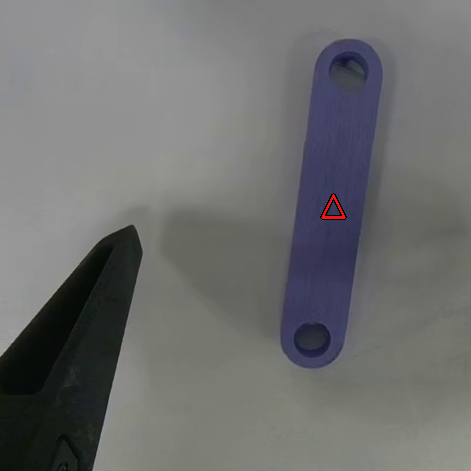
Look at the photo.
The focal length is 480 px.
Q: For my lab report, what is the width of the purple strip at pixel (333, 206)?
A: 0.018 metres
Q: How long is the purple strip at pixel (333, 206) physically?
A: 0.088 metres
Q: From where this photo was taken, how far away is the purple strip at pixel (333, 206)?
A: 0.128 metres
